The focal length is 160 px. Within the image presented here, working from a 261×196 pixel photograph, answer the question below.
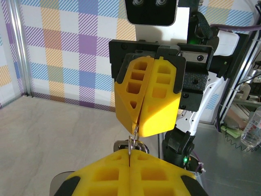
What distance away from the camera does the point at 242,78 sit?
68.8 centimetres

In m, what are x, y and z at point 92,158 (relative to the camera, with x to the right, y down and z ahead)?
(-0.121, 0.204, 0.544)

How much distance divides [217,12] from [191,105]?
0.642 m

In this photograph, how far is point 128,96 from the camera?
11.2 cm

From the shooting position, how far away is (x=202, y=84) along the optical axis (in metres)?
0.157

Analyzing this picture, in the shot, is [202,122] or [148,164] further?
[202,122]

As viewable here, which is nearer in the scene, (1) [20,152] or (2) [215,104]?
(1) [20,152]

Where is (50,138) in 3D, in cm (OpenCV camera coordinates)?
(-29.2, 15.0, 59.8)

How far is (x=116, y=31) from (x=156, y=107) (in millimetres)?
684

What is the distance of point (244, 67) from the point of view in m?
0.671

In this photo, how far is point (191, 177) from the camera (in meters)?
0.063

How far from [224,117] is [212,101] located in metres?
0.103

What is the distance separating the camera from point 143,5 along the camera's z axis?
5.18 inches

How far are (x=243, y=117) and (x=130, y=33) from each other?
82.3cm

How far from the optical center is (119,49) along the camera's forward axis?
0.159 meters

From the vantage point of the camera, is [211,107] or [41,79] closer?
[211,107]

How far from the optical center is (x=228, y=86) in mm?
728
